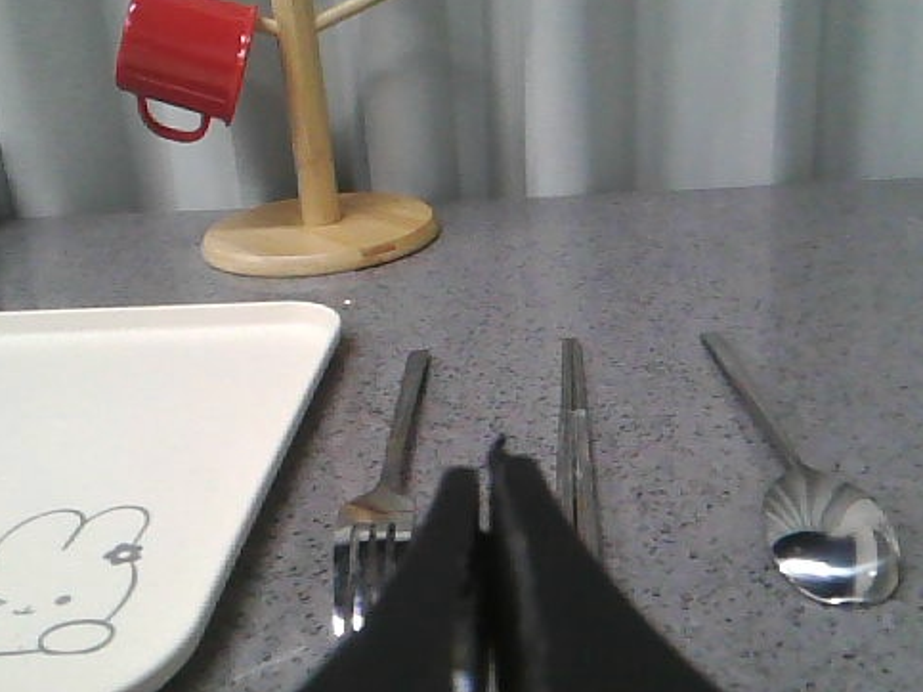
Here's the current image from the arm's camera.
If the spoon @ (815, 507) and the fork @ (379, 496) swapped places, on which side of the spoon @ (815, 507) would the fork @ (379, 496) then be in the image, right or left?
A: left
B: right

B

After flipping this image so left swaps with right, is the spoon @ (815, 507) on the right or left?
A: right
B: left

B

